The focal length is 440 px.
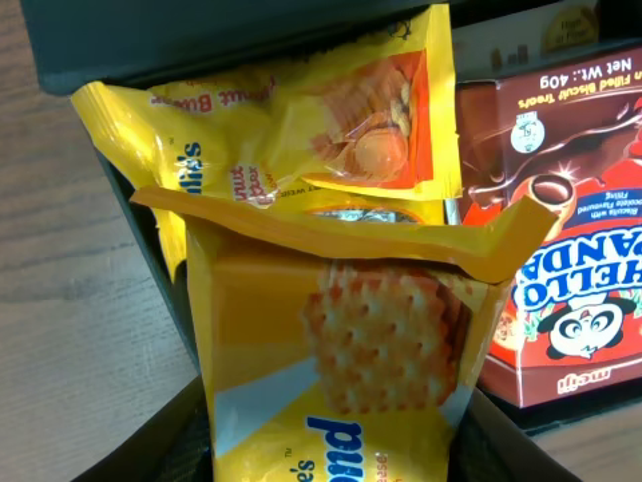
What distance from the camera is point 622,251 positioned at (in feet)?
0.525

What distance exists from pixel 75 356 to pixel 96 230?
0.074 m

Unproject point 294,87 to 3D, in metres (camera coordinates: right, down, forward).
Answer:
(-0.008, -0.045, 0.126)

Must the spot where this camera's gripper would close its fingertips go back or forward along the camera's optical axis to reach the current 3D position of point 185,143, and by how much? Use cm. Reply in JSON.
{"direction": "forward", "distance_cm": 2.5}

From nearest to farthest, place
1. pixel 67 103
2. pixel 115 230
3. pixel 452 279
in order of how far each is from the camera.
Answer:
1. pixel 452 279
2. pixel 67 103
3. pixel 115 230

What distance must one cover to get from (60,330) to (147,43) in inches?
6.87

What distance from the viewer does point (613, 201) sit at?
15.2 cm

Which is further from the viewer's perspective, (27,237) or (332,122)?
(27,237)

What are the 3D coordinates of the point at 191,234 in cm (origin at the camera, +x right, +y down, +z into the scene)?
(-1.9, -0.1, 6.5)

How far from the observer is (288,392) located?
0.225 feet

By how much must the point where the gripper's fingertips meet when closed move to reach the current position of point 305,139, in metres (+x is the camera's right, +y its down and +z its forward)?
(-0.005, -0.064, 0.035)

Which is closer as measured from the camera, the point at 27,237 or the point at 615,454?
the point at 27,237

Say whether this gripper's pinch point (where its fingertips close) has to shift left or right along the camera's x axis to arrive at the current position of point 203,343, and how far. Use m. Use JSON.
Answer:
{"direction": "left", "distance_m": 0.019}

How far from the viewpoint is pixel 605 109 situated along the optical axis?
5.52 inches

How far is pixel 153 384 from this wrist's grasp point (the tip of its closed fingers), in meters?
0.183

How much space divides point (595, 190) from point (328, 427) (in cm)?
13.3

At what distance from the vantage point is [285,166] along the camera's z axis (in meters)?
0.132

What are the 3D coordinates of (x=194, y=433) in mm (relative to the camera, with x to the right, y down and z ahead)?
(-21, 32, 71)

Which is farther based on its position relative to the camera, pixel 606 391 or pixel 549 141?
pixel 606 391

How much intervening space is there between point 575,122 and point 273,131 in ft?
0.326

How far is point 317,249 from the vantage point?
0.063 meters

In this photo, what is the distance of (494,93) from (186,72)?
0.312 feet

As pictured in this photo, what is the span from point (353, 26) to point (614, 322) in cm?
15.3

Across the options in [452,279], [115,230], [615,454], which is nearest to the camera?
[452,279]

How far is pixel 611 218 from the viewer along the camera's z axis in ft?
0.508

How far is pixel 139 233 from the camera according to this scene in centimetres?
13.0

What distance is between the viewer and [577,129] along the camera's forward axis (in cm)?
14.2
